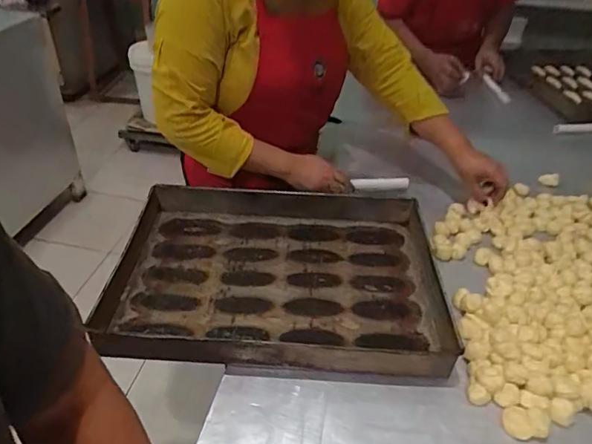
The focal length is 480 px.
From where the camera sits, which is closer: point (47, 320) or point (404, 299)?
point (47, 320)

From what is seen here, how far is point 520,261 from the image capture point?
84.5cm

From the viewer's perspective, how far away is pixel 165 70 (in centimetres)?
88.0

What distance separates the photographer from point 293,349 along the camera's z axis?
64.0 cm

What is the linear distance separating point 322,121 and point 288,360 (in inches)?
24.80

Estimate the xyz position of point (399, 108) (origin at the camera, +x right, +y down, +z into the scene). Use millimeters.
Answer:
(230, -253, 1070)

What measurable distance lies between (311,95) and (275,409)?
69.0 cm

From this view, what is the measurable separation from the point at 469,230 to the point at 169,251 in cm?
56.6

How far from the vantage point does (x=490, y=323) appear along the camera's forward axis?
744mm

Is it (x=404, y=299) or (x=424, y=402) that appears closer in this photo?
(x=424, y=402)

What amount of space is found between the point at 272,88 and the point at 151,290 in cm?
56.7

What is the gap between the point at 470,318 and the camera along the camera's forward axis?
2.450 ft

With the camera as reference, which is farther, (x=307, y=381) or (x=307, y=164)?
(x=307, y=164)

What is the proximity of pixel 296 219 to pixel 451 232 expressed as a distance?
0.300 m

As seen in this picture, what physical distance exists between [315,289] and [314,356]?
16.2 centimetres

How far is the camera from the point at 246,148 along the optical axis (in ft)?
3.052

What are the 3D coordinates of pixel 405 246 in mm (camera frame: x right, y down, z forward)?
(204, 45, 896)

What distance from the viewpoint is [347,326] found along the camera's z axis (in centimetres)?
73.8

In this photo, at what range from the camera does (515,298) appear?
771 mm

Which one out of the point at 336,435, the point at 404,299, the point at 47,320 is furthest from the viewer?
the point at 404,299

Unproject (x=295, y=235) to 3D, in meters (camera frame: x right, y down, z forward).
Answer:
(-0.002, 0.027, 0.927)

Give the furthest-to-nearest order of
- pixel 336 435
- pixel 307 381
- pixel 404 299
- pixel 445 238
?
pixel 445 238
pixel 404 299
pixel 307 381
pixel 336 435

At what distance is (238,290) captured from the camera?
2.593ft
